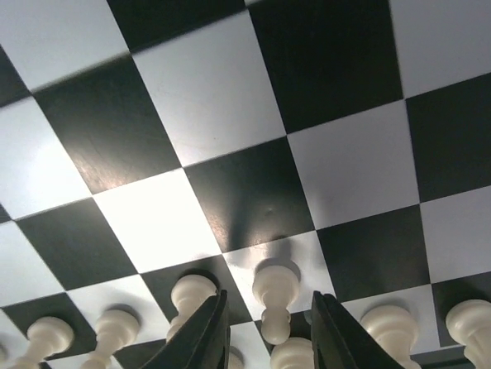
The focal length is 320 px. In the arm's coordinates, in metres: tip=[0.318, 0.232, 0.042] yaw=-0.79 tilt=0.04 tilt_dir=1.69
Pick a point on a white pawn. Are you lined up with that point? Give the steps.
White pawn: at (50, 335)
Where the gripper would land: (270, 310)
Error right in the image: about -0.083 m
Error up in the image: about -0.027 m
Image right, in the arm's axes = (cos(yaw), sin(yaw)) = (cos(-0.79), sin(-0.79)) = (0.704, -0.710)
Image up, in the arm's axes = (-sin(yaw), cos(yaw)) = (0.710, 0.704)
Move = error right * image right + error up * image up = -0.083 * (0.704, -0.710) + (-0.027) * (0.710, 0.704) = (-0.078, 0.040) m
Target = tip + move = (0.318, 0.232) + (-0.078, 0.040) = (0.240, 0.272) m
Distance to move = sqrt((-0.078)^2 + 0.040^2) = 0.088 m
Lined up (within 0.02 m)? 0.088 >= 0.02, so no
